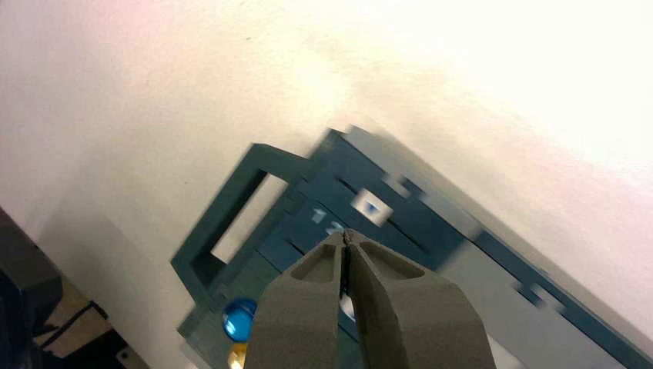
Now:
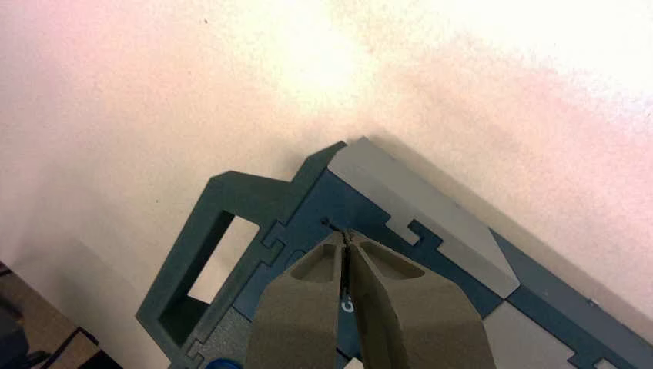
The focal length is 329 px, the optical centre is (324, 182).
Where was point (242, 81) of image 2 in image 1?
[273, 86]
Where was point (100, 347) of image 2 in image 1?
[108, 320]
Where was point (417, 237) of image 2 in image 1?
[409, 193]
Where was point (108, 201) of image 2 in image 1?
[141, 181]
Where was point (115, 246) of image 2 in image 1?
[140, 223]
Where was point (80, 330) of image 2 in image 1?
[92, 305]
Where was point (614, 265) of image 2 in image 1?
[563, 246]
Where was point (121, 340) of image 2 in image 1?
[130, 315]
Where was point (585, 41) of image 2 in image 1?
[536, 71]
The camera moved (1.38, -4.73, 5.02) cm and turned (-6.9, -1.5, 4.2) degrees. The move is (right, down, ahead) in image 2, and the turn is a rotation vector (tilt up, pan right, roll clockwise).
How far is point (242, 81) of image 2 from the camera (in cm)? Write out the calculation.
Same point in image 1: (273, 86)
Lens distortion: small
Corrected for the turn = (273, 86) rotated by (6.9, 1.5, -4.2) degrees = (271, 46)
Parallax in y = 46 - 81 = -35 px
Pixels from centre = 46 - 182 = -136 px
Depth = (focal length * move down - pixels from centre * move ahead) / parallax = (329 * (-4.73) - (-136) * 5.02) / (-35) = (-1556.17 - (-682.72)) / (-35) = -873.45 / (-35) = 25.0 cm
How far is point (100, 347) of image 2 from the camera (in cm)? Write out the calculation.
Same point in image 1: (108, 320)
Lens distortion: small
Corrected for the turn = (108, 320) rotated by (6.9, 1.5, -4.2) degrees = (138, 288)
Parallax in y = 288 - 347 = -59 px
Pixels from centre = 288 - 182 = 106 px
Depth = (focal length * move down - pixels from centre * move ahead) / parallax = (329 * (-4.73) - 106 * 5.02) / (-59) = (-1556.17 - 532.12) / (-59) = -2088.29 / (-59) = 35.4 cm
